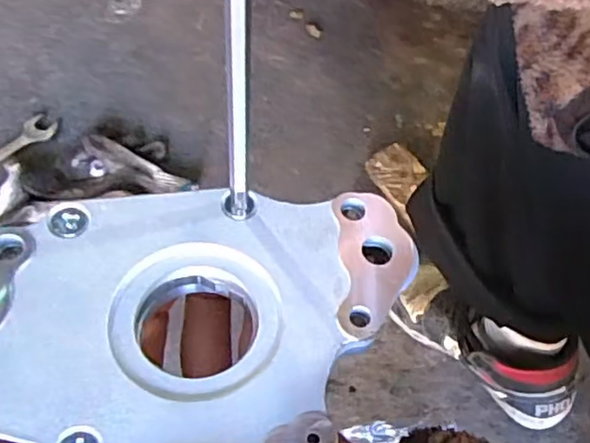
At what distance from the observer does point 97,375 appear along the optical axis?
0.646 feet

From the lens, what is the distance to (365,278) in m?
0.219

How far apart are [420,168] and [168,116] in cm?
34.6

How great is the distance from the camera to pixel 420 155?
0.908 metres

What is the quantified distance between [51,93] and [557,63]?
77.4 cm

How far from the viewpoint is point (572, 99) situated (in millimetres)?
290

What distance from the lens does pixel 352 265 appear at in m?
0.223

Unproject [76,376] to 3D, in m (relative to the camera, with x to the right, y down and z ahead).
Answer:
(-0.063, 0.046, 0.196)

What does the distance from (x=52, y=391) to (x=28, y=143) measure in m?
0.737

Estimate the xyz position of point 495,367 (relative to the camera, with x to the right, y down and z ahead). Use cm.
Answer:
(20.0, 14.6, 59.2)

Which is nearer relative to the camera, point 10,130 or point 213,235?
point 213,235

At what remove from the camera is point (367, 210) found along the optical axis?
0.768 feet

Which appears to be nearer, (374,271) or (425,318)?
(374,271)

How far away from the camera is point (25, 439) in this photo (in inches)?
7.35

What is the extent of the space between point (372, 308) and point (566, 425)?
0.591 m

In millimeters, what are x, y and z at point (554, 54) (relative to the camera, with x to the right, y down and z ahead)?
(132, -84, 305)

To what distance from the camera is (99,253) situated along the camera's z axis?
0.711 feet

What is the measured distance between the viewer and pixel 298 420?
0.634 feet

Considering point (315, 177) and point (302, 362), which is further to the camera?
point (315, 177)

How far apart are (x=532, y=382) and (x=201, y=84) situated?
24.00 inches

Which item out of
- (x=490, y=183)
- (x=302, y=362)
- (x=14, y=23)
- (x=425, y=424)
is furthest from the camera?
(x=14, y=23)

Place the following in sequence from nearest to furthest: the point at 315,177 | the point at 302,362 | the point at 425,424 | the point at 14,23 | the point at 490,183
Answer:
the point at 302,362, the point at 490,183, the point at 425,424, the point at 315,177, the point at 14,23

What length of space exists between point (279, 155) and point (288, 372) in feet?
2.273
